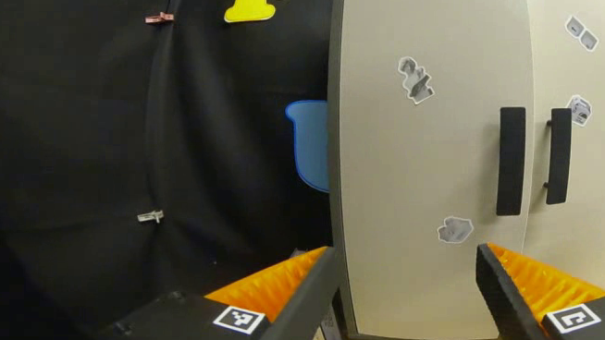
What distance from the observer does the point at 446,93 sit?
1.025 ft

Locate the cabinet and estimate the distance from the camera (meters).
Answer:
(492, 115), 0.293 meters

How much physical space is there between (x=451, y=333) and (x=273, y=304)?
453 millimetres

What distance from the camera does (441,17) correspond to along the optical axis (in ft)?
0.954

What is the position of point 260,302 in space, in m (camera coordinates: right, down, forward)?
(-0.021, 0.060, 0.108)

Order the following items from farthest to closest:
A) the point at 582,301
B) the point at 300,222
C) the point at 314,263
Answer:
the point at 300,222 → the point at 314,263 → the point at 582,301

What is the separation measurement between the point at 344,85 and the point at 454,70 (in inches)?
5.71

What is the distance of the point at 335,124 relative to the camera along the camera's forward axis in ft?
1.272

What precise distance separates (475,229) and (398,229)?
0.104 meters

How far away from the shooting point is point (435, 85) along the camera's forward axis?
31.6cm

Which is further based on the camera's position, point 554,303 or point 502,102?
point 502,102

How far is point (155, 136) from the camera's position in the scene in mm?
917

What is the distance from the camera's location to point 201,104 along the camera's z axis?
0.914m

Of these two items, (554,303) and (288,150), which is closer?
(554,303)

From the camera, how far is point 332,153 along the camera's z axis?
0.399 meters

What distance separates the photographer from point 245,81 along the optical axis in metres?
0.884

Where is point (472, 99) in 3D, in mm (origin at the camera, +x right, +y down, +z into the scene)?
(200, -93, 299)

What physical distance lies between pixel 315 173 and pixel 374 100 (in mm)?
569
